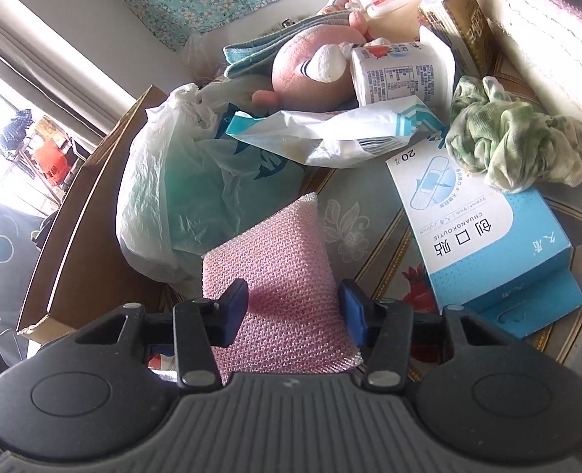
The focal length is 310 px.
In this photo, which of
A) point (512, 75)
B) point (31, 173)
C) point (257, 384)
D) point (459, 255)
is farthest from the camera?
point (31, 173)

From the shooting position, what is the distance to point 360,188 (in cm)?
22.8

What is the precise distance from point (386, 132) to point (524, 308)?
106 mm

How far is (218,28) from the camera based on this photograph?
1.584 meters

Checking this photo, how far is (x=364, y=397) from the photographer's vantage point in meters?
0.054

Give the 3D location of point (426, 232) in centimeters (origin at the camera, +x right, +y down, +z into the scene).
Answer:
(7.1, -0.2, 15.5)

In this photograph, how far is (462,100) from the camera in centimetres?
14.6

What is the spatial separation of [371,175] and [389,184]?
2.0cm

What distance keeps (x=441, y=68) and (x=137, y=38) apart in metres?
1.995

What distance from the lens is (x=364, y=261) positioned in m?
0.199

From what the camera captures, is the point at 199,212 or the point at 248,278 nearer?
the point at 248,278

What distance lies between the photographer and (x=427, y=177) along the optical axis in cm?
17.0

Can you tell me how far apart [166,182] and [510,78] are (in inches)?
11.11

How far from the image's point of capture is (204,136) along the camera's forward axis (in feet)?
0.797

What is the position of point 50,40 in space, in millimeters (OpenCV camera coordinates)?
(-1268, -990, 1032)

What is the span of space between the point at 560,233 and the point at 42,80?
199.0cm

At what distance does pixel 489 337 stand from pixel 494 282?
60 mm

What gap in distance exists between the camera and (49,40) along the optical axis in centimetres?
103.2

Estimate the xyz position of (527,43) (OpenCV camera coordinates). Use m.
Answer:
(0.146, -0.114, 0.124)

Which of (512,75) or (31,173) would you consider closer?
(512,75)

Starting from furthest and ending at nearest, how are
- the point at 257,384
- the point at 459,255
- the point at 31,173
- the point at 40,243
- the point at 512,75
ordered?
the point at 31,173
the point at 40,243
the point at 512,75
the point at 459,255
the point at 257,384

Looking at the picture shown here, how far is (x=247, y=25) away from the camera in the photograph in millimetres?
1578

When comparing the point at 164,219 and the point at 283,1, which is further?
the point at 283,1
